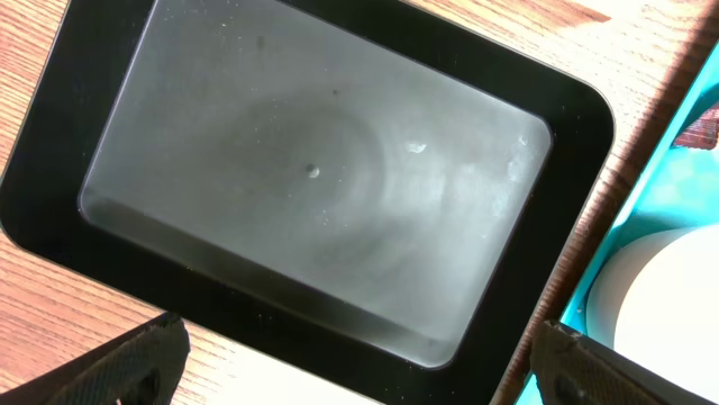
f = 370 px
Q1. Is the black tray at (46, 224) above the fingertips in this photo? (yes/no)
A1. yes

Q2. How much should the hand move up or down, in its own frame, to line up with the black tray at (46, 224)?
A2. 2.7 cm down

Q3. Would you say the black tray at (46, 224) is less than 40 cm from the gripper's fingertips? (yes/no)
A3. yes

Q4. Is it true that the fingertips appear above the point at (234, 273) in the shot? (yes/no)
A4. no

